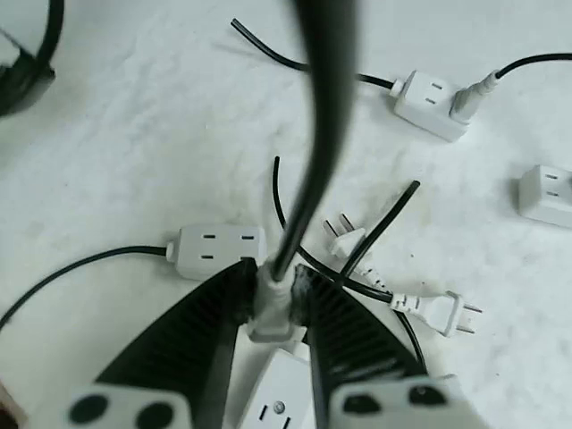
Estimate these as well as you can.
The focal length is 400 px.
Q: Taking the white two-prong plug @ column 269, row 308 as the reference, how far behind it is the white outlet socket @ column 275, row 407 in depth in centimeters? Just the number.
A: 6.5
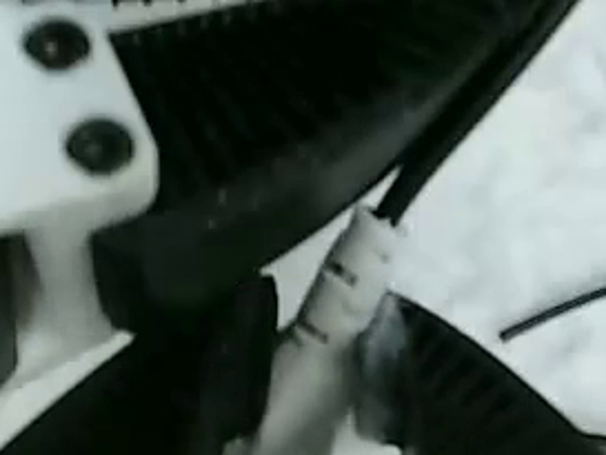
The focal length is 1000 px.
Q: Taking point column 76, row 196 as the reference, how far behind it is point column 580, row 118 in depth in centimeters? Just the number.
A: 22.7
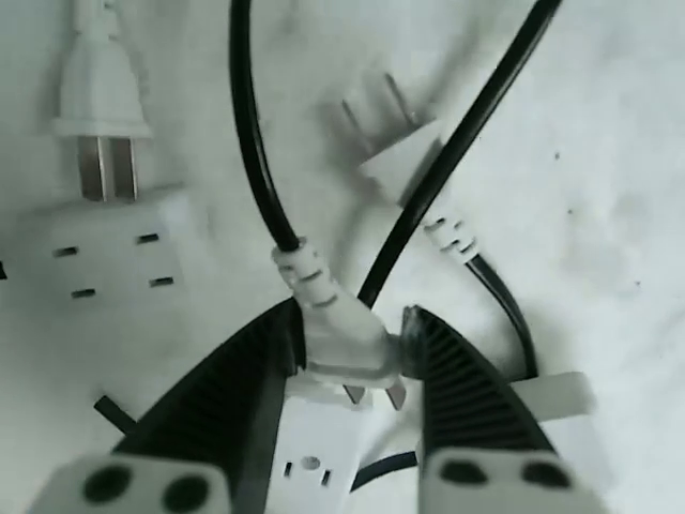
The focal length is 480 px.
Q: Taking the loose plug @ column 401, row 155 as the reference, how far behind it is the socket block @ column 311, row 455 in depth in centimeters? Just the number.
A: 2.7
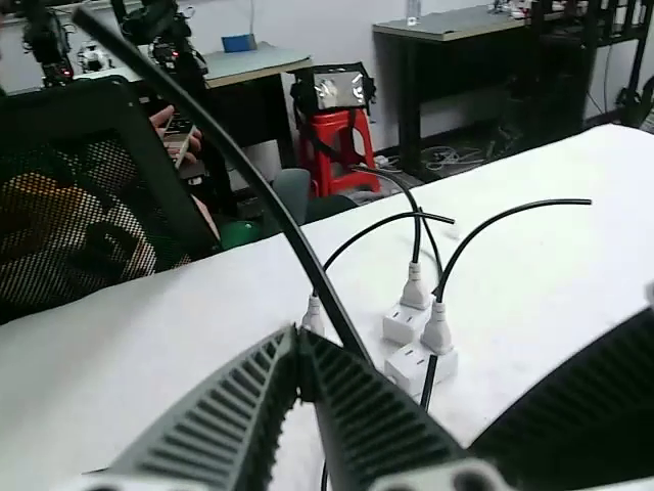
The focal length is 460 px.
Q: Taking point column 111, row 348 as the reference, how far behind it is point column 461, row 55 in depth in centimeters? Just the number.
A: 202.6
